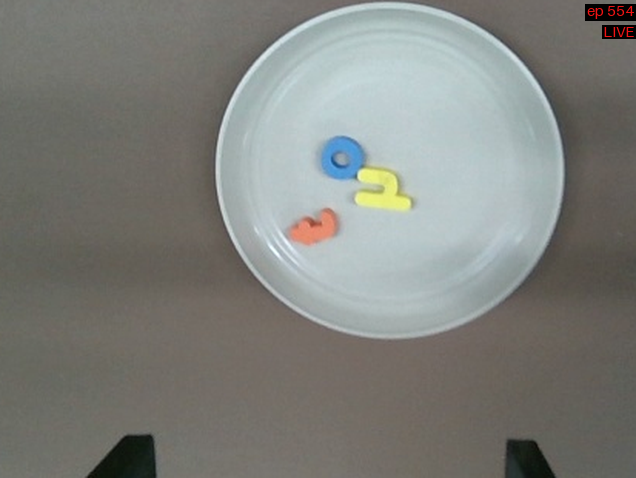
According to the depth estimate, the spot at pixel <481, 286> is 36.2cm from the camera.
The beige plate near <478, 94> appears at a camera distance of 32.7cm.
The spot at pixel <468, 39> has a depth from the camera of 30.5cm.
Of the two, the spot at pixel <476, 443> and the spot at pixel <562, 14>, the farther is the spot at pixel <476, 443>.
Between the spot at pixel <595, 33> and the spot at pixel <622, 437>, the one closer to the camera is the spot at pixel <595, 33>.
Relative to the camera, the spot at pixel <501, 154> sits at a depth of 33.8cm.
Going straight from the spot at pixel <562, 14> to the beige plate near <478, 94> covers 6.2cm.
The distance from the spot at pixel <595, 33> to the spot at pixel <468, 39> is 7.4cm.
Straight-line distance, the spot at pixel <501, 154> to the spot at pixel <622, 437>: 22.7cm.
